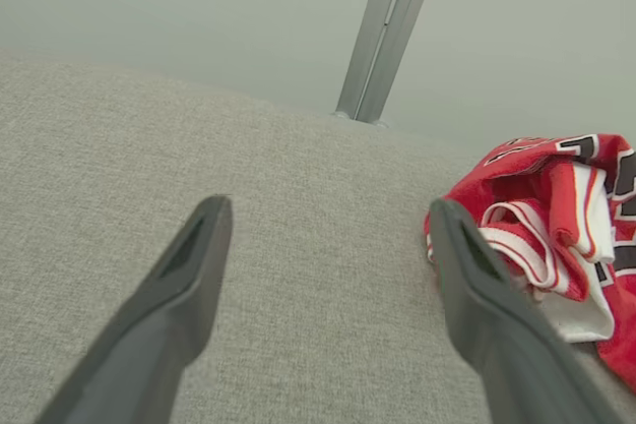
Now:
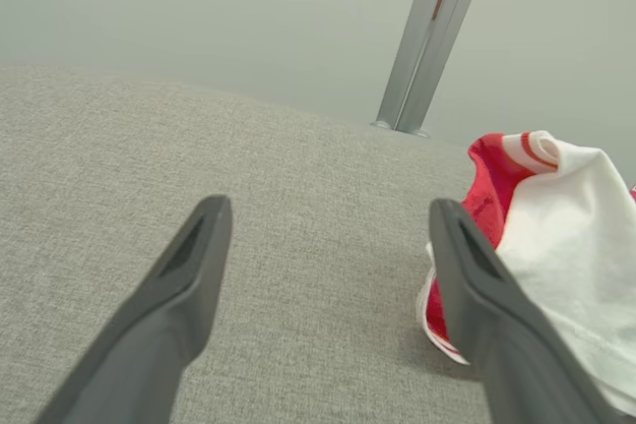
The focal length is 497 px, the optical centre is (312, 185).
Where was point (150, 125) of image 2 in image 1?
[99, 111]
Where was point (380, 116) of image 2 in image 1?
[340, 106]
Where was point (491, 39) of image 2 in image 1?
[445, 31]
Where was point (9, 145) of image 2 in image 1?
out of view
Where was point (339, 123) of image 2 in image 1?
[293, 111]
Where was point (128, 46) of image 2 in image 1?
[82, 35]
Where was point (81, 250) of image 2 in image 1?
[22, 232]
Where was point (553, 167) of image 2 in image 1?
moved
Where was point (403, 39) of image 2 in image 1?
[360, 30]
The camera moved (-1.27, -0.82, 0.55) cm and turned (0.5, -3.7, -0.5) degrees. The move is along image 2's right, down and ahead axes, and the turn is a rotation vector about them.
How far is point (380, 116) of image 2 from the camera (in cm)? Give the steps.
In image 1: (340, 106)
Lens distortion: small
Corrected for the turn = (340, 106) rotated by (-0.5, 3.7, 0.5) degrees = (373, 110)
Disparity in x = 373 - 380 = -7 px, too small to triangulate
Estimated depth: about 77.3 cm
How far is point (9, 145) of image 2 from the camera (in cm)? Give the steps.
In image 1: out of view, so can't triangulate
Estimated depth: about 30.7 cm
